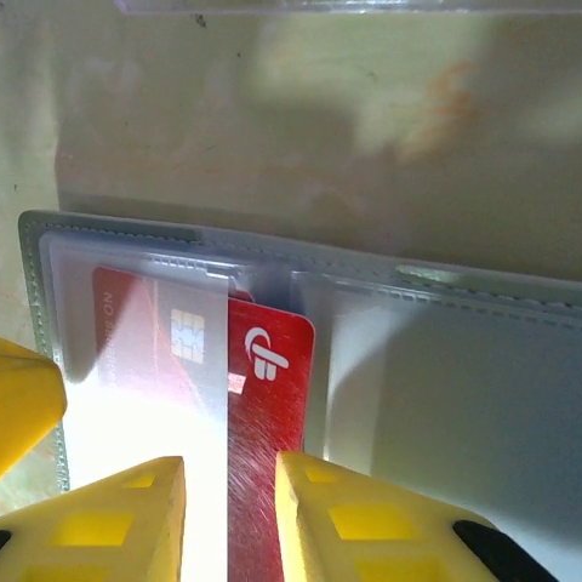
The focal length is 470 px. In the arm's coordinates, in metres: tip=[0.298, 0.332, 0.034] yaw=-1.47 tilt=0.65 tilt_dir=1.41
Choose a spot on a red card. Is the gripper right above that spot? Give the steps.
Red card: pixel (267, 352)
Spot straight below the gripper: (253, 455)
Offset right in the picture: about 0.005 m
Offset up in the picture: about 0.025 m
Picture right, in the arm's axes = (cos(yaw), sin(yaw)) = (cos(-1.47), sin(-1.47)) = (0.101, -0.995)
Picture up, in the arm's axes = (-sin(yaw), cos(yaw)) = (0.995, 0.101)
Move = offset right * picture right + offset up * picture up = 0.005 * (0.101, -0.995) + 0.025 * (0.995, 0.101) = (0.025, -0.002) m
New position = tip + move = (0.298, 0.332) + (0.025, -0.002) = (0.323, 0.330) m
Distance to move = sqrt(0.025^2 + (-0.002)^2) = 0.025 m
Lined up (within 0.02 m)? 0.025 >= 0.02, so no
